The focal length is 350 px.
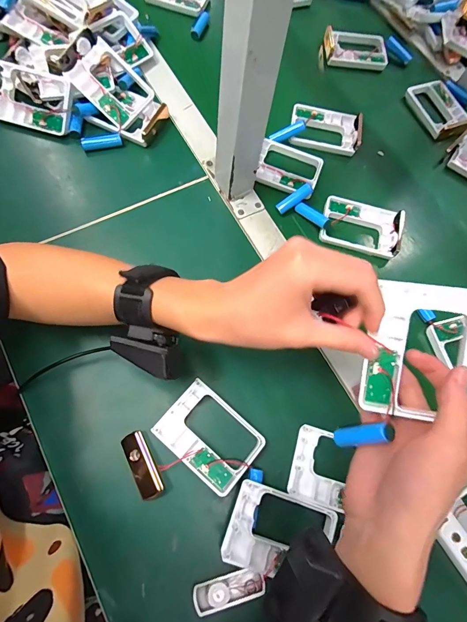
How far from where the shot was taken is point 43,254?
0.315 metres

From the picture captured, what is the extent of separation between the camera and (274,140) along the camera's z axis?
0.490m

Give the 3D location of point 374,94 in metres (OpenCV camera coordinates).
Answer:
(0.240, -0.371, 0.603)

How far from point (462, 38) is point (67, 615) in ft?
2.932

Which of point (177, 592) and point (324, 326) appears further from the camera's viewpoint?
point (177, 592)

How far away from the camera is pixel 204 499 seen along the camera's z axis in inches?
13.30

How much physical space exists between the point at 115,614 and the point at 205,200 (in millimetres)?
435

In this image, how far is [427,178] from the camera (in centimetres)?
52.6

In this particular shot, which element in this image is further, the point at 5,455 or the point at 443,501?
the point at 5,455

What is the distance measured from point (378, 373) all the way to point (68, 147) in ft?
1.519

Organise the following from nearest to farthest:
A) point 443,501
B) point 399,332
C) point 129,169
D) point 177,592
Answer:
point 443,501 < point 399,332 < point 177,592 < point 129,169

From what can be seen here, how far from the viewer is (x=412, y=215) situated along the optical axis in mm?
530

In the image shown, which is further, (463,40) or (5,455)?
(463,40)

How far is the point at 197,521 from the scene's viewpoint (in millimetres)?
331

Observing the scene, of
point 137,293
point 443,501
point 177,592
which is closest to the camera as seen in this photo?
point 443,501

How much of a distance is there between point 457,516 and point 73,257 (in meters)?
0.447

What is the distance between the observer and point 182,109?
1.645 feet

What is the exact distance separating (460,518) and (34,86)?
71.1 cm

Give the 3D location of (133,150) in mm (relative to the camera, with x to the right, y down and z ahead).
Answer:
(-135, -216, 473)

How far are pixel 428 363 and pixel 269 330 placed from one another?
11.8 cm

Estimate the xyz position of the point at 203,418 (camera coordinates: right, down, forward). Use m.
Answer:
(-0.031, 0.111, 0.364)

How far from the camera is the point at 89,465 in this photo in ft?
1.123

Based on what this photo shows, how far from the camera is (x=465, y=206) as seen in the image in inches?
20.40
